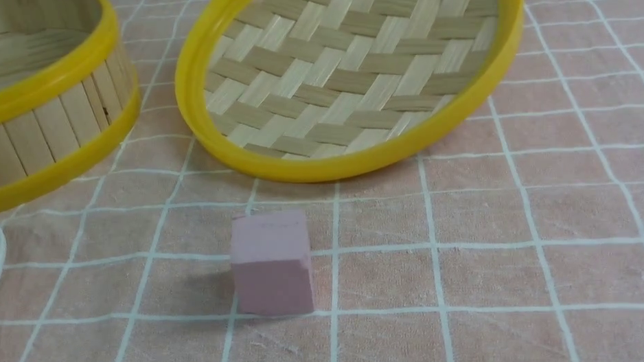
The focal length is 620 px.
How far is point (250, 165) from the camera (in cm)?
36.3
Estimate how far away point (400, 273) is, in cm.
29.5
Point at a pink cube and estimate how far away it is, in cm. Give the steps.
Pixel: (270, 258)
Edges: (267, 213), (275, 315)
Size in pixels = sqrt((275 - 267)^2 + (315 - 213)^2) = 102 px
Physical size: about 4.7 cm
Depth = focal length * physical size / size in pixels = 620 * 4.7 / 102 = 28.6 cm
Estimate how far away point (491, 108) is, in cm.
39.0
